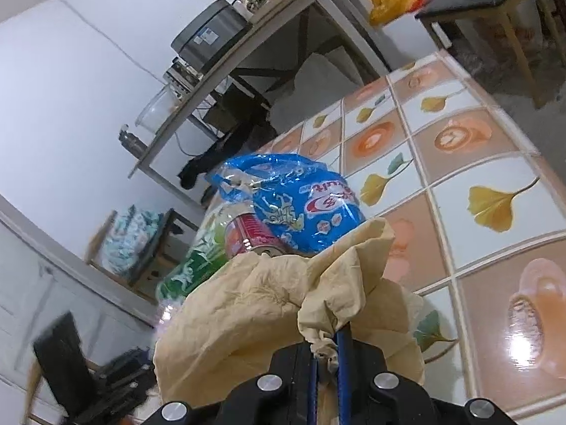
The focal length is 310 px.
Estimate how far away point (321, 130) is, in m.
0.522
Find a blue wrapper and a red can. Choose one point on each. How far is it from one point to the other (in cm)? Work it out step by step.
Blue wrapper: at (306, 204), depth: about 29.6 cm
Red can: at (247, 233), depth: about 30.6 cm
Offset across the image: about 6.6 cm
Depth offset = 30.6 - 29.6 = 1.0 cm
Total distance = sqrt(offset across the image^2 + depth offset^2) = sqrt(6.6^2 + 1.0^2) = 6.7 cm
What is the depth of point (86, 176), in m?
1.467
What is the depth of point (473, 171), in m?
0.229
